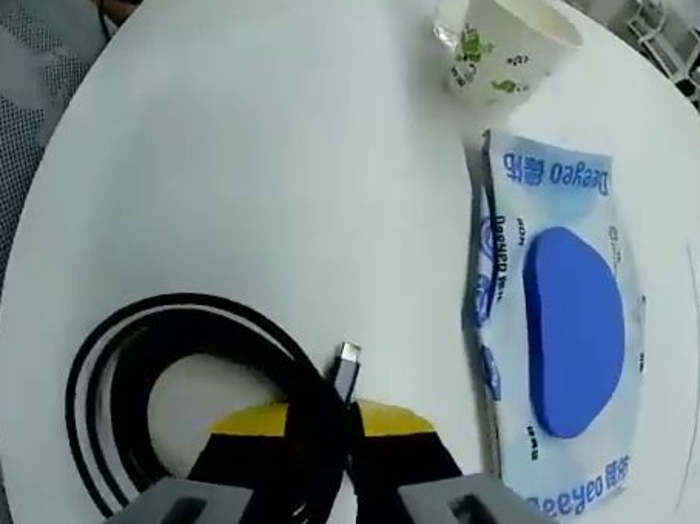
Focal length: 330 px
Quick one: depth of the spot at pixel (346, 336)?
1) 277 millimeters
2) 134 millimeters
2
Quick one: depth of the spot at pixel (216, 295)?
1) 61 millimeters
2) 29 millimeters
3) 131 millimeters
3
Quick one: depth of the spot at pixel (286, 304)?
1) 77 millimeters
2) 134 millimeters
2
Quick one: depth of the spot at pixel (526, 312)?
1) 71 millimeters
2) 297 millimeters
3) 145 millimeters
3
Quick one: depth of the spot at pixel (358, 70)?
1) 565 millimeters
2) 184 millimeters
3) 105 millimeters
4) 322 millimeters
2
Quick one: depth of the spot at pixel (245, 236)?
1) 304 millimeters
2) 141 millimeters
2
